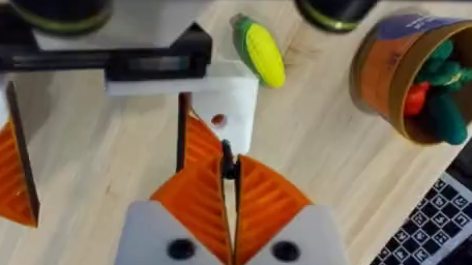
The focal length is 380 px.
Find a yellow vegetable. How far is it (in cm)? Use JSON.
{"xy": [258, 50], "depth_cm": 38.0}
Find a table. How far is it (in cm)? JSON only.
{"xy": [95, 253], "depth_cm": 47.4}
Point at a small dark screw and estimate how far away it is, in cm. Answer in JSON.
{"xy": [227, 167], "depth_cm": 18.8}
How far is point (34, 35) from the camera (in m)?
0.158
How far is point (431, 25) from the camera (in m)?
0.397
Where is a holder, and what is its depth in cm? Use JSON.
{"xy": [388, 77], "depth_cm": 40.6}
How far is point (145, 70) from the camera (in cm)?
18.0
